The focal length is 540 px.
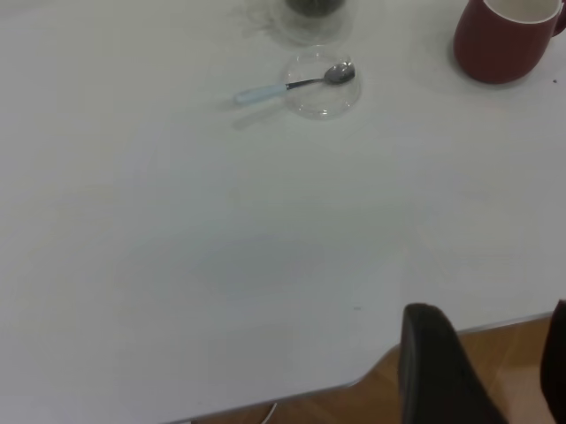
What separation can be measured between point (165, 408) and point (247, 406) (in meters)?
0.07

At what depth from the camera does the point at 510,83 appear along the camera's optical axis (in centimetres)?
57.5

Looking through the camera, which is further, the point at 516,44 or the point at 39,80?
the point at 39,80

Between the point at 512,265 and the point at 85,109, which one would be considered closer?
the point at 512,265

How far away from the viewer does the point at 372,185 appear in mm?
524

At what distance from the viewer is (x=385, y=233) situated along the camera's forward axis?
502mm

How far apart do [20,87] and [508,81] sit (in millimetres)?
510

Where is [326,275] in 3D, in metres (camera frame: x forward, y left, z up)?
(0.485, -0.034, -0.051)

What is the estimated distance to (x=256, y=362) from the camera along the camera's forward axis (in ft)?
1.48

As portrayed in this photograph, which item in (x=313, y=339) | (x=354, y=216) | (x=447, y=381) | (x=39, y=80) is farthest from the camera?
(x=39, y=80)

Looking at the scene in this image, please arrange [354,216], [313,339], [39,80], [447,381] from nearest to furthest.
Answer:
[447,381] < [313,339] < [354,216] < [39,80]

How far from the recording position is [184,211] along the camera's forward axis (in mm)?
512

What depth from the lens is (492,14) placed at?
20.18 inches

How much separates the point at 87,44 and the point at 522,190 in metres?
0.48

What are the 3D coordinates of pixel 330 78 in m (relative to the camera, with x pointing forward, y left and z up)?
(0.575, -0.043, 0.149)

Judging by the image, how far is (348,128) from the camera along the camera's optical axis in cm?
55.2

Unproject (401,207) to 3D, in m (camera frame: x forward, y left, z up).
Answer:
(0.514, -0.107, 0.011)

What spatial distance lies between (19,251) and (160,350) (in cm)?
16.3

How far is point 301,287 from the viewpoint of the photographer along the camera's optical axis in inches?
18.89

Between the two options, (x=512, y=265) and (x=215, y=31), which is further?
(x=215, y=31)

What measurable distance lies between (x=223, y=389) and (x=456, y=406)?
38.4 centimetres

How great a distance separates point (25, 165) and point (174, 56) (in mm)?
192

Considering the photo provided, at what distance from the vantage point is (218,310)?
1.545 feet
